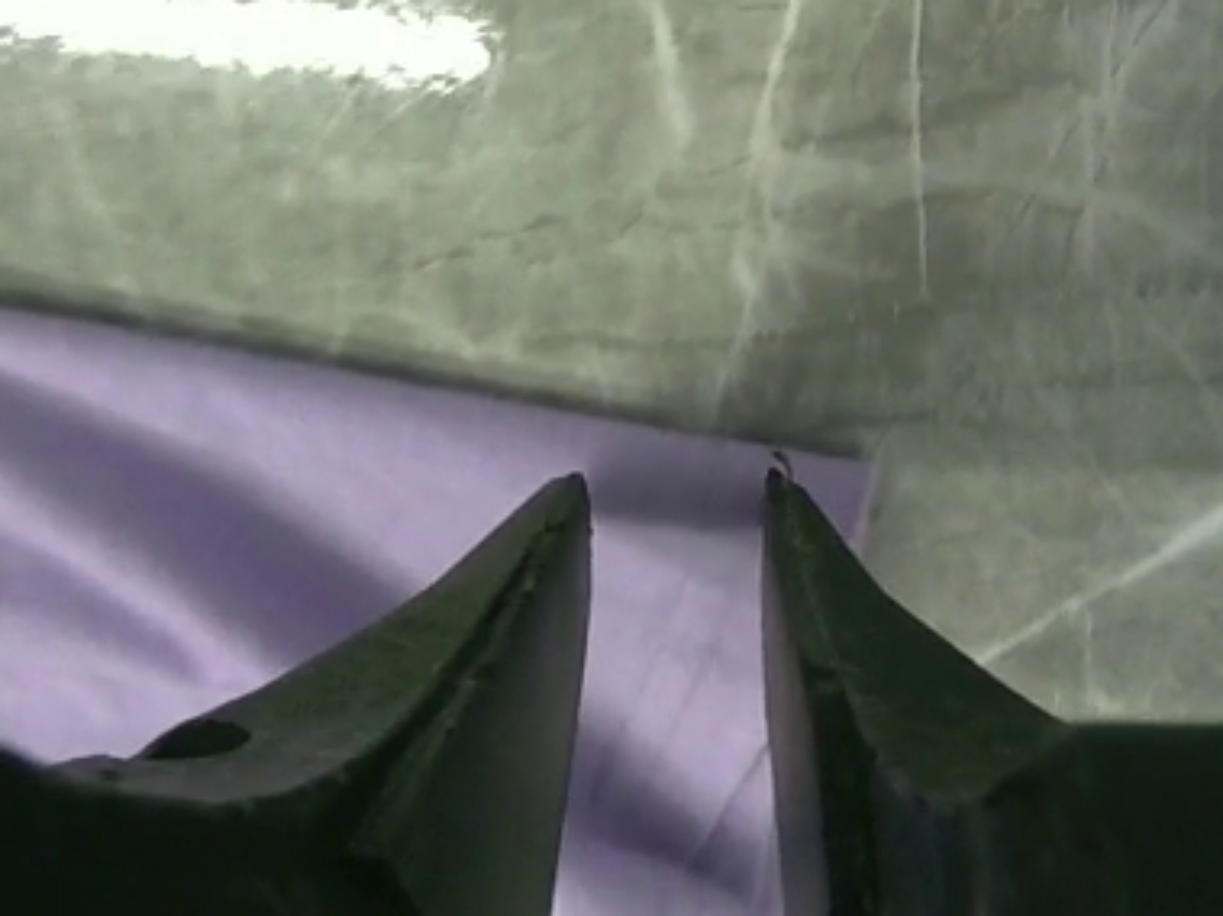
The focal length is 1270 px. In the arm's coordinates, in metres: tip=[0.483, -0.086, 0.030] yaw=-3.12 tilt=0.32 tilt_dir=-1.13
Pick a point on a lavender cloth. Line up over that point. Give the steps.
Lavender cloth: at (40, 533)
Going straight down, the gripper lands at: (688, 440)
Error right in the picture ≈ -0.092 m
Error up in the picture ≈ -0.021 m
Picture right, in the arm's axes = (cos(yaw), sin(yaw)) = (cos(-3.12), sin(-3.12)) = (-1.000, -0.022)
Picture up, in the arm's axes = (-sin(yaw), cos(yaw)) = (0.022, -1.000)
Move = error right × picture right + error up × picture up = -0.092 × (-1.000, -0.022) + (-0.021) × (0.022, -1.000) = (0.092, 0.023) m
New position = tip + move = (0.483, -0.086) + (0.092, 0.023) = (0.575, -0.063) m
Distance to move = √(0.092² + 0.023²) = 0.095 m
Already lined up (within 0.02 m)? 0.095 ≥ 0.02, so no
